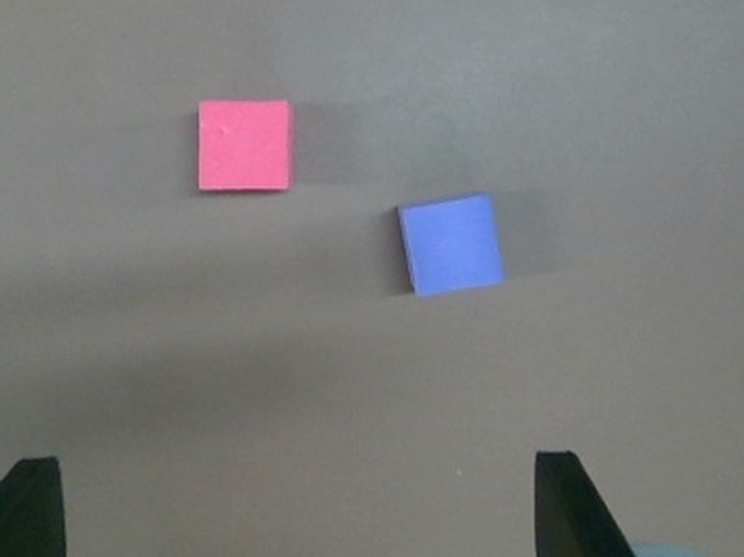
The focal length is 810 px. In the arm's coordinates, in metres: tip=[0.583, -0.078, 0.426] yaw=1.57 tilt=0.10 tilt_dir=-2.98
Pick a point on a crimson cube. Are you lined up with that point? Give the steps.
Crimson cube: pixel (247, 143)
Where the gripper would land: (343, 249)
Error right in the image ≈ -0.061 m
Error up in the image ≈ 0.077 m
Image right, in the arm's axes = (cos(yaw), sin(yaw)) = (cos(1.57), sin(1.57)) = (0.001, 1.000)
Image up, in the arm's axes = (-sin(yaw), cos(yaw)) = (-1.000, 0.001)
Move = error right × image right + error up × image up = -0.061 × (0.001, 1.000) + 0.077 × (-1.000, 0.001) = (-0.077, -0.061) m
Goal = tip + move = (0.583, -0.078) + (-0.077, -0.061) = (0.506, -0.139) m
Distance to move = √((-0.077)² + (-0.061)²) = 0.098 m
Lined up (within 0.02 m)? 0.098 ≥ 0.02, so no
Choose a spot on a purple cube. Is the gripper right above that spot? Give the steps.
Purple cube: pixel (448, 245)
Where the gripper would land: (343, 249)
Error right in the image ≈ 0.072 m
Error up in the image ≈ 0.008 m
Image right, in the arm's axes = (cos(yaw), sin(yaw)) = (cos(1.57), sin(1.57)) = (0.001, 1.000)
Image up, in the arm's axes = (-sin(yaw), cos(yaw)) = (-1.000, 0.001)
Move = error right × image right + error up × image up = 0.072 × (0.001, 1.000) + 0.008 × (-1.000, 0.001) = (-0.008, 0.072) m
Goal = tip + move = (0.583, -0.078) + (-0.008, 0.072) = (0.575, -0.006) m
Distance to move = √((-0.008)² + 0.072²) = 0.072 m
Lined up (within 0.02 m)? 0.072 ≥ 0.02, so no
